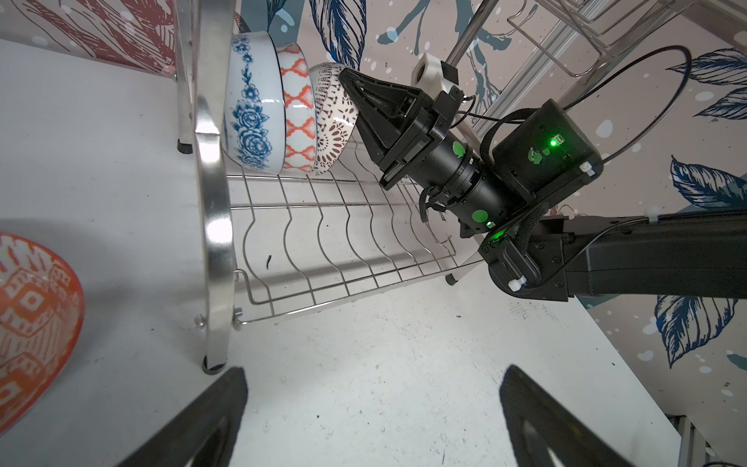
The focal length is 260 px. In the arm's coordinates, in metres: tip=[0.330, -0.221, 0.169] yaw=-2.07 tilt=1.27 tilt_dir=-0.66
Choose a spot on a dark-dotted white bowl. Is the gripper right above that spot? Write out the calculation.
Dark-dotted white bowl: at (335, 129)
Where the gripper would land: (269, 441)
Error right in the picture ≈ -0.021 m, after correcting for the viewing angle (in raw pixels, the point is right of the landing spot)
Error up in the picture ≈ 0.203 m
Picture right, in the arm's axes = (cos(yaw), sin(yaw)) = (cos(-2.07), sin(-2.07)) = (-0.479, -0.878)
Picture up, in the arm's axes = (-sin(yaw), cos(yaw)) = (0.878, -0.479)
Move = error right × picture right + error up × picture up = -0.021 × (-0.479, -0.878) + 0.203 × (0.878, -0.479) = (0.188, -0.079) m
New position = tip + move = (0.330, -0.221) + (0.188, -0.079) = (0.518, -0.300) m
Length of the move = √(0.188² + (-0.079)²) = 0.204 m
Lined up (within 0.02 m)? 0.204 ≥ 0.02, so no
